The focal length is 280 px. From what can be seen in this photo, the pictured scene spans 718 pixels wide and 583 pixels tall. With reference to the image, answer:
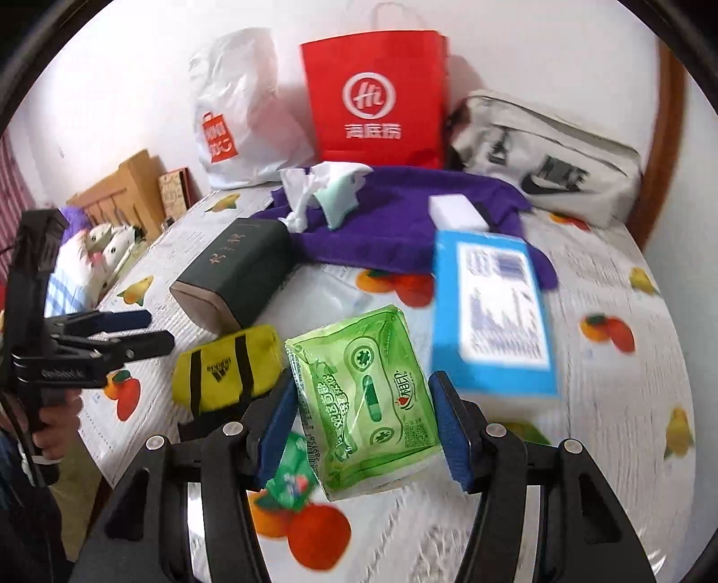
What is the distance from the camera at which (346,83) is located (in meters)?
0.343

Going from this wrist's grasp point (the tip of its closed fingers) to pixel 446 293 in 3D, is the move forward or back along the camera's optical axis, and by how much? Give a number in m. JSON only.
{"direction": "forward", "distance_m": 0.065}

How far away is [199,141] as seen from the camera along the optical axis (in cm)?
42.6

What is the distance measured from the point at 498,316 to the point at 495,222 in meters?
0.197

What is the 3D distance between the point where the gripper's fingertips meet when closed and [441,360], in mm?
56

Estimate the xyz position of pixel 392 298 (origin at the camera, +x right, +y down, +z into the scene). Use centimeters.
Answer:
(2.7, -0.6, 27.2)

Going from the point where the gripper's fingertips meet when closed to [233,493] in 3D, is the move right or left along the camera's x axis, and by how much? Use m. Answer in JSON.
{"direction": "left", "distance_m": 0.033}

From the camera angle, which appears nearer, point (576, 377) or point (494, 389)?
point (494, 389)

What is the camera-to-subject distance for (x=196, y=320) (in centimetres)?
25.6

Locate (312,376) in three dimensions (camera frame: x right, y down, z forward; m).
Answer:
(-0.020, 0.028, 0.103)

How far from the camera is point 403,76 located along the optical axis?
12.22 inches

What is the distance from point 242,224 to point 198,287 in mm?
100

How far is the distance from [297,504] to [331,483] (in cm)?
10.2

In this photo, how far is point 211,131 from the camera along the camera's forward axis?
380mm

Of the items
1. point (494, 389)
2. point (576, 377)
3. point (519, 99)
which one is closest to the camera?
point (494, 389)

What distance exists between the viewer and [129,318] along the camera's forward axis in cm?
19.1

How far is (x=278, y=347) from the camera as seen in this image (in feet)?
0.678

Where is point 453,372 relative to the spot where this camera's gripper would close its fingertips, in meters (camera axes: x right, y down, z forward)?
(0.051, 0.004, 0.026)

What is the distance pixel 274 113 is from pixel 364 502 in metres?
0.555

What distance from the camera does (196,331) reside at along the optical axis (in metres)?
0.264

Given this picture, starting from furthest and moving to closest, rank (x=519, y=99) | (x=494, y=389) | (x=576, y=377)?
(x=519, y=99), (x=576, y=377), (x=494, y=389)

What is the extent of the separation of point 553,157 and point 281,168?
0.469m

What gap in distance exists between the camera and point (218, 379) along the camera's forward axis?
19.4cm

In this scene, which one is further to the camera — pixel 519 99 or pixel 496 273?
pixel 519 99

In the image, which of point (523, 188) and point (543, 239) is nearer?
point (543, 239)

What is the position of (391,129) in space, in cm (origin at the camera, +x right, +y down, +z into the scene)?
(4.3, -28.7, 38.7)

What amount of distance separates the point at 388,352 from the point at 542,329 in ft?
0.425
